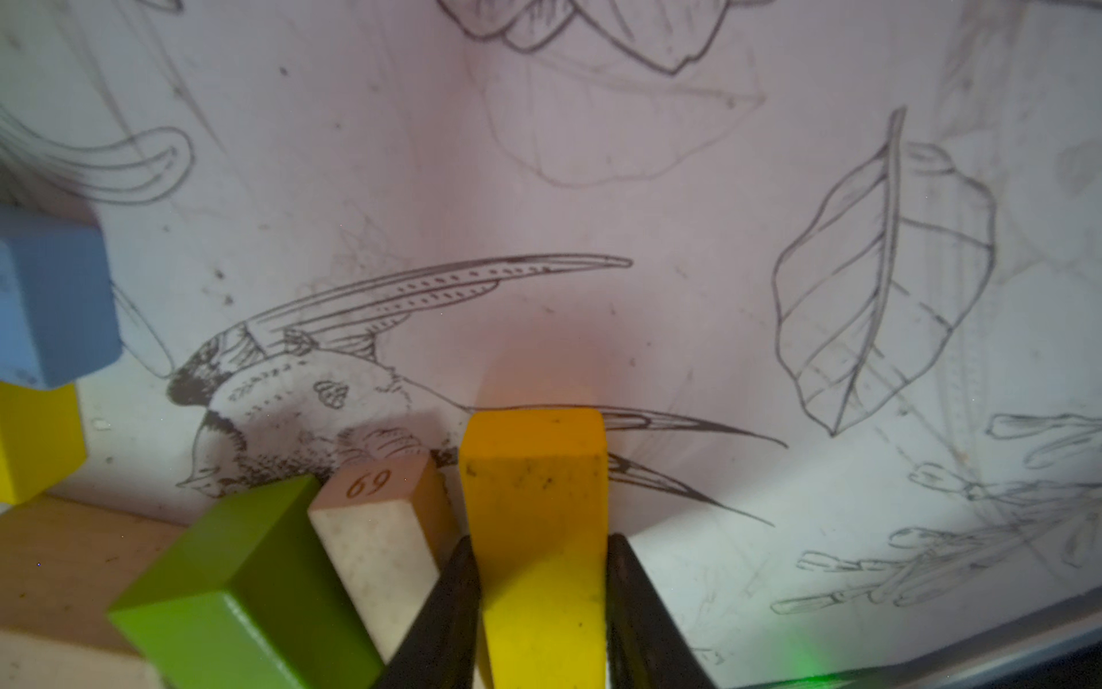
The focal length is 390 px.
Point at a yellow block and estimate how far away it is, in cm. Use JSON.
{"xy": [534, 455], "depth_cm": 7.7}
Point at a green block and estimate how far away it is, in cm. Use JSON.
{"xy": [239, 613], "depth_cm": 7.5}
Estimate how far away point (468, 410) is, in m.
0.090
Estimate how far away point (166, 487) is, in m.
0.102
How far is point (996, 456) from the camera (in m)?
0.088
